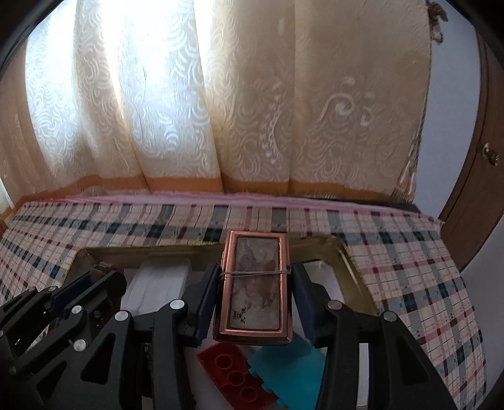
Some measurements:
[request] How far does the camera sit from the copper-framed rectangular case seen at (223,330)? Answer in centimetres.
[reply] 8.9cm
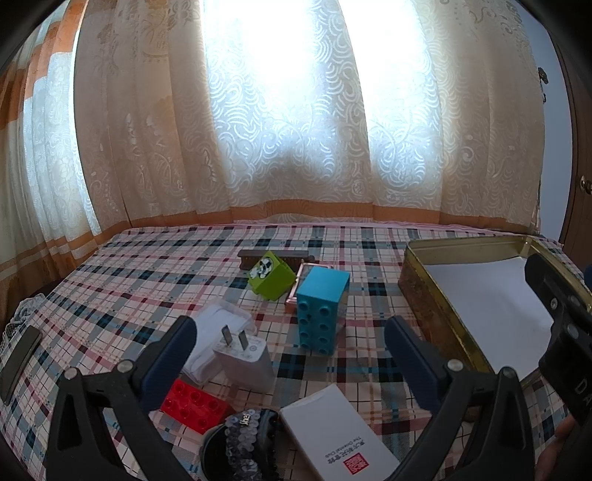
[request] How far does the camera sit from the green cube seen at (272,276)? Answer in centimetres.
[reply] 23.0cm
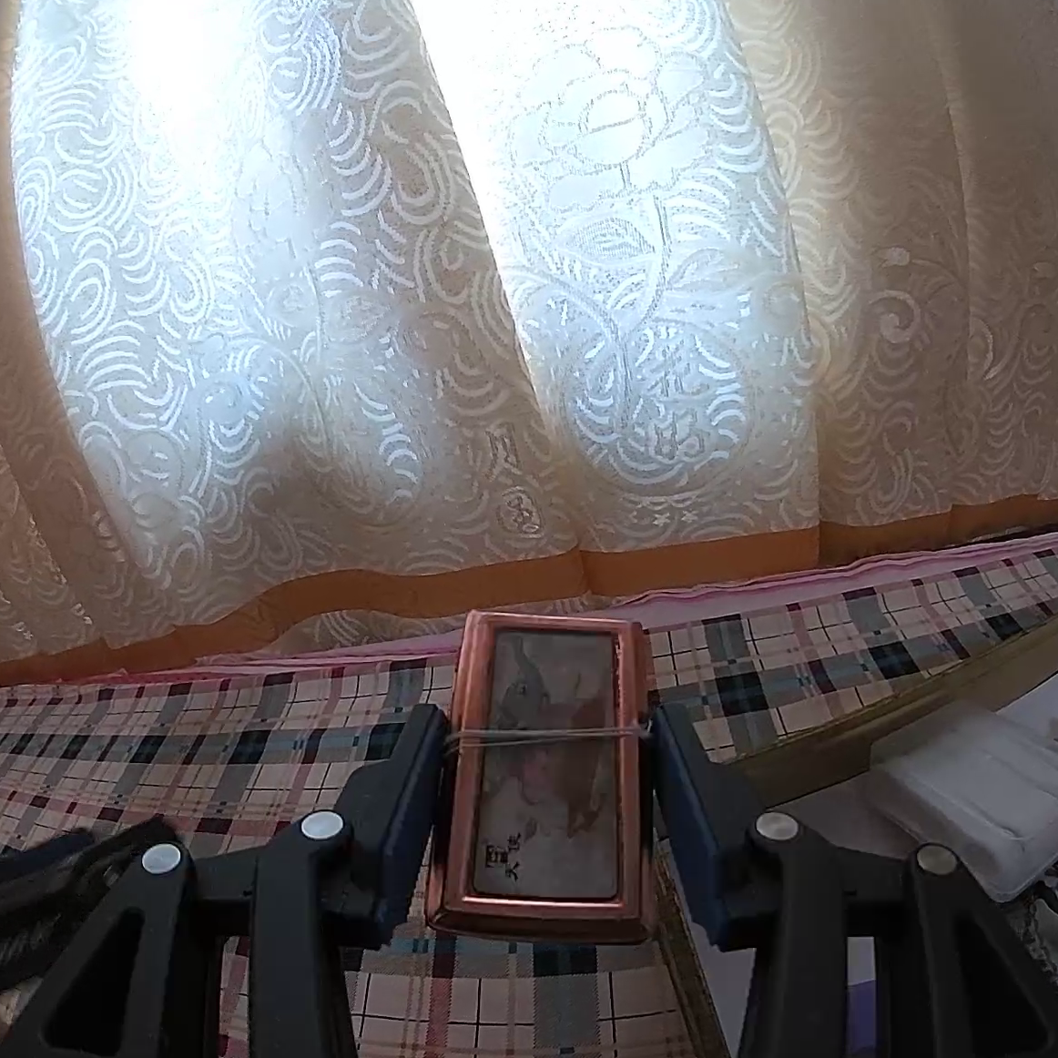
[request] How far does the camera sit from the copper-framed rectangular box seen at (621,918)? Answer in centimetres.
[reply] 8.8cm
